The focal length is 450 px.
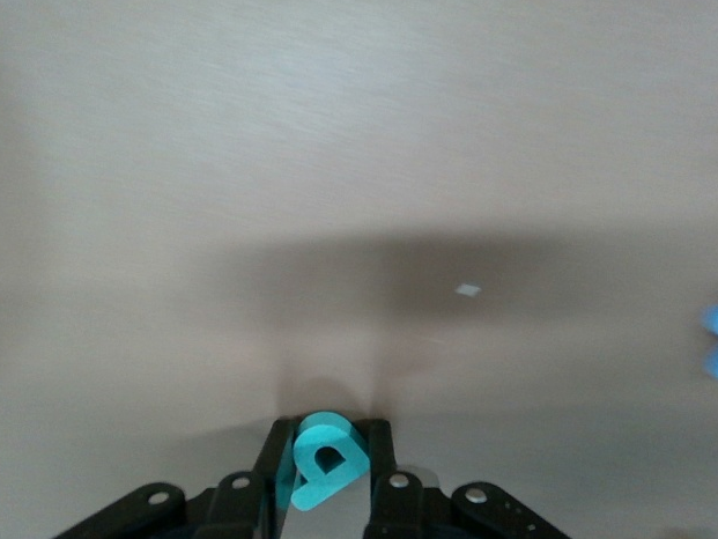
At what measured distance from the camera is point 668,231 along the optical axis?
0.445ft

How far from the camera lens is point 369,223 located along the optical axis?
142 mm

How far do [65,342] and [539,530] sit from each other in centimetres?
15.9

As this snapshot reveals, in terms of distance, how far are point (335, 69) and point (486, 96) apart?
4.5 cm

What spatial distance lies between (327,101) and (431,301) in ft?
0.23

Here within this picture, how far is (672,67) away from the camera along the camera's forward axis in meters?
0.13

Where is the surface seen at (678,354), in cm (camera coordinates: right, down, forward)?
(10.3, 2.8, 14.3)

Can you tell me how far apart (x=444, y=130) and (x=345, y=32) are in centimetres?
4.0

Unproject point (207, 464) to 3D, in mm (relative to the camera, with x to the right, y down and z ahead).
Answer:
(-56, 72, 163)

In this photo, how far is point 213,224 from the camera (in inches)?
5.71

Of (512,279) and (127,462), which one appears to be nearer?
(512,279)

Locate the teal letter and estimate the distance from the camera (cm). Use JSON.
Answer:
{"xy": [324, 463], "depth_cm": 14.8}

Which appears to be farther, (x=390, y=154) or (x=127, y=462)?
(x=127, y=462)

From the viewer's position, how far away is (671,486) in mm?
153

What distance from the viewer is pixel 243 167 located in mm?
141

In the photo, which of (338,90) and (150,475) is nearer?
(338,90)

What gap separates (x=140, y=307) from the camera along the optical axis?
15.3cm

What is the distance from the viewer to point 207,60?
0.443 ft
